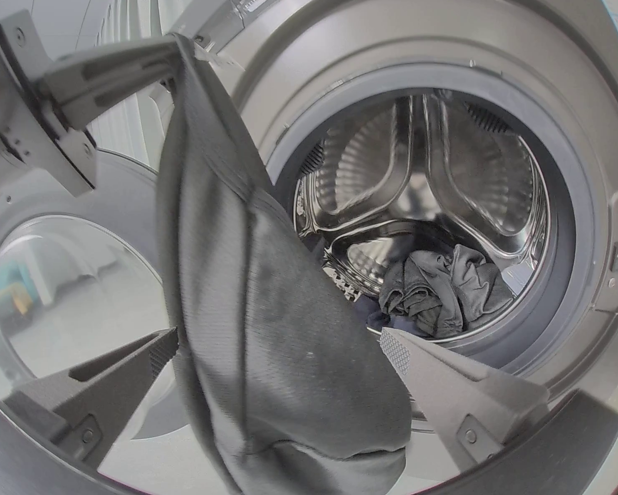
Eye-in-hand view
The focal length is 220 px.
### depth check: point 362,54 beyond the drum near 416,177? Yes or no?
No.

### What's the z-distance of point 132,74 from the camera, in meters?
About 0.058 m.

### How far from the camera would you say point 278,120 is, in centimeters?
I'd estimate 17.6 cm.

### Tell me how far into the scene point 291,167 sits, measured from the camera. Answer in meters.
I'd estimate 0.195 m.

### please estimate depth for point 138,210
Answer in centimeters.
18.4 cm, roughly.

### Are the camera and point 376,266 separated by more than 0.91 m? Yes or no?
No.

